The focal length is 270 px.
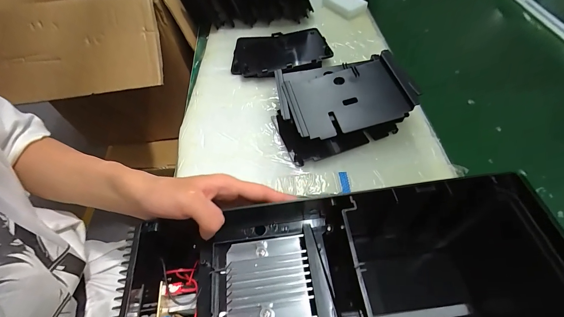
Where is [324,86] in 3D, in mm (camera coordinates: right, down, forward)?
(71, -119, 454)

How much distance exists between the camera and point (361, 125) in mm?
412

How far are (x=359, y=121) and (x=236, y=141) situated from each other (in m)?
0.21

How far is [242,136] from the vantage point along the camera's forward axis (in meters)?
0.47

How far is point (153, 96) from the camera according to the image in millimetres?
798

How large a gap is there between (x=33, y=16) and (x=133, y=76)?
0.23m

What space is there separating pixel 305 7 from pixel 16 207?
0.67 m

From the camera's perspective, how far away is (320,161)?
423 mm

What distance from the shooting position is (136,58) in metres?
0.54

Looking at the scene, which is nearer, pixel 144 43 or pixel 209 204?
pixel 209 204

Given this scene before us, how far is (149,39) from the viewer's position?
1.798 feet

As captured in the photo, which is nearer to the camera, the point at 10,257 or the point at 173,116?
the point at 10,257

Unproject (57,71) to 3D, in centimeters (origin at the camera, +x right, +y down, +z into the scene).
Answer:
(-44.9, -17.3, 54.5)

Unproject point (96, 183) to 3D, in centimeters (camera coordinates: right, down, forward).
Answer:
(-19.0, 2.5, 27.8)

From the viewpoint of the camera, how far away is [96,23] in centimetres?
54.7

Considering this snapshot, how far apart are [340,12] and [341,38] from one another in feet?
0.47

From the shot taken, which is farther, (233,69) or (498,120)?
(498,120)

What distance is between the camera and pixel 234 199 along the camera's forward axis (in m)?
0.26

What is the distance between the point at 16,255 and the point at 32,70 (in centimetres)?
49.9

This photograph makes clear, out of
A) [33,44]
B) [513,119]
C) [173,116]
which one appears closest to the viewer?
[33,44]

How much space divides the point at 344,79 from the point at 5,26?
66.6 centimetres

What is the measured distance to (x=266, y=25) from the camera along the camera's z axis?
0.69 m

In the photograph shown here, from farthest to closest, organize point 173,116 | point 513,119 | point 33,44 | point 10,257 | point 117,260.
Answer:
point 513,119
point 173,116
point 33,44
point 117,260
point 10,257
